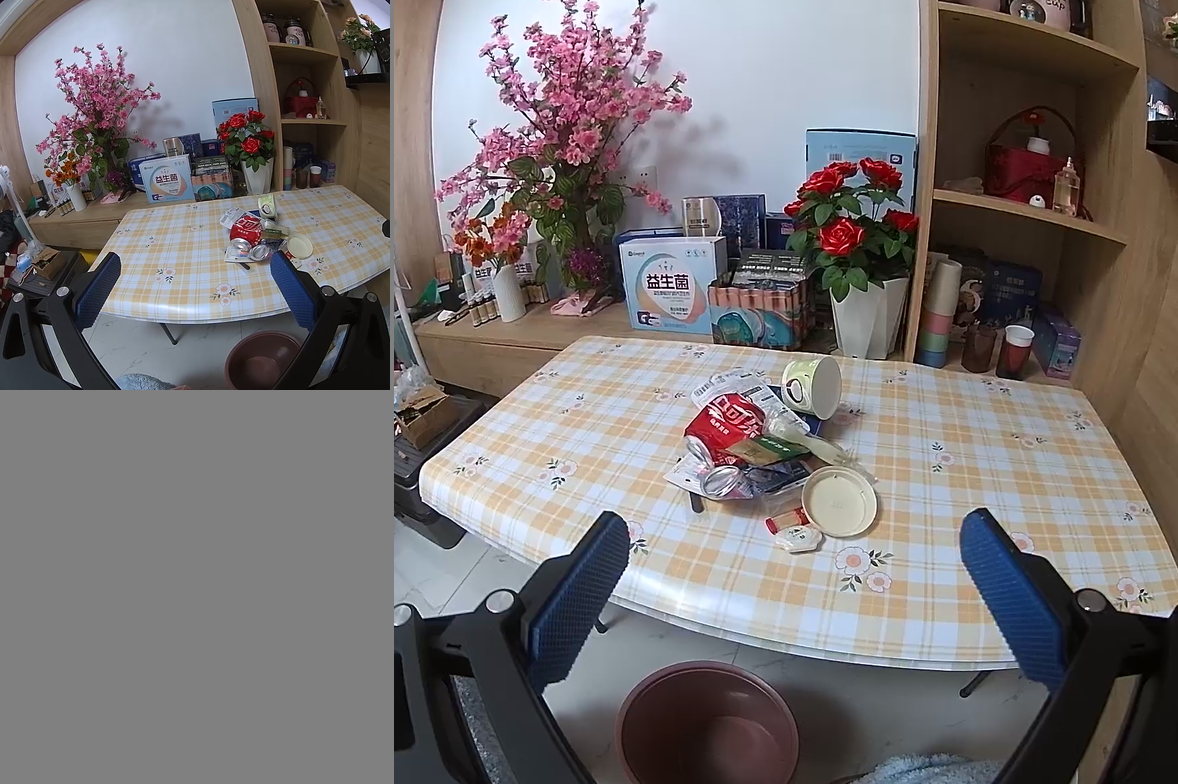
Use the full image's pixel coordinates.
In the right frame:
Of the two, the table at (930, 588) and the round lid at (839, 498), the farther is the round lid.
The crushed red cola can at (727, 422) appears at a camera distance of 54.0 centimetres.
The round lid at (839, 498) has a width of 9.3 centimetres.
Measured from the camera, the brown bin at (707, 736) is 58.4 centimetres away.
